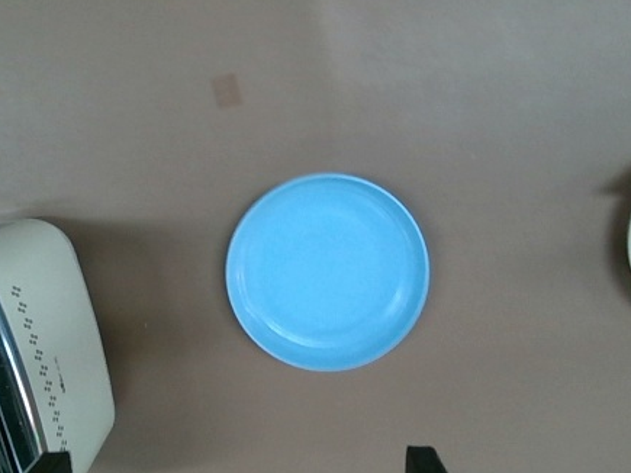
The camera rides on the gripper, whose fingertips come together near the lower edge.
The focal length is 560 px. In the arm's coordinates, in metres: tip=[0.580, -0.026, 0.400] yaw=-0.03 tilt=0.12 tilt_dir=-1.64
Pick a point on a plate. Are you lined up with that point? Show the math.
Plate: pixel (327, 263)
Going straight down, the gripper lands at: (269, 227)
Gap right in the picture ≈ 0.056 m
Gap up in the picture ≈ -0.038 m
Picture right, in the arm's axes = (cos(yaw), sin(yaw)) = (cos(-0.03), sin(-0.03)) = (1.000, -0.030)
Picture up, in the arm's axes = (-sin(yaw), cos(yaw)) = (0.030, 1.000)
Move = gap right × picture right + gap up × picture up = 0.056 × (1.000, -0.030) + (-0.038) × (0.030, 1.000) = (0.055, -0.040) m
Goal = tip + move = (0.580, -0.026) + (0.055, -0.040) = (0.635, -0.066) m
Length of the move = √(0.055² + (-0.040)²) = 0.068 m
Lined up (within 0.02 m)? 0.068 ≥ 0.02, so no
